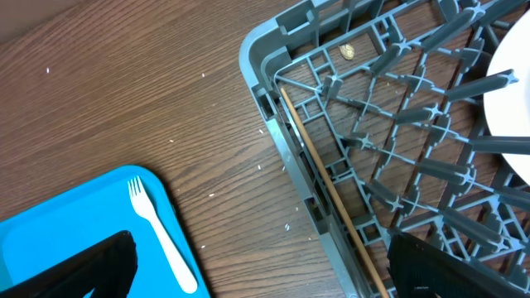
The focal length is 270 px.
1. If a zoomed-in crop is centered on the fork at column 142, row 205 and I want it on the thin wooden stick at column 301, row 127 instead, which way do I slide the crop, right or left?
Right.
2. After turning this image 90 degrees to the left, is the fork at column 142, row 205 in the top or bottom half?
Bottom.
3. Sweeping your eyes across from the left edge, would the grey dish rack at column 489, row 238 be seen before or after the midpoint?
After.
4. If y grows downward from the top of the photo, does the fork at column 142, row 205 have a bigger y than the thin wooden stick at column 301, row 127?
Yes.
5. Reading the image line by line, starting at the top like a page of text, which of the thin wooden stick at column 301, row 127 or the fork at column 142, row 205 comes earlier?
The thin wooden stick.
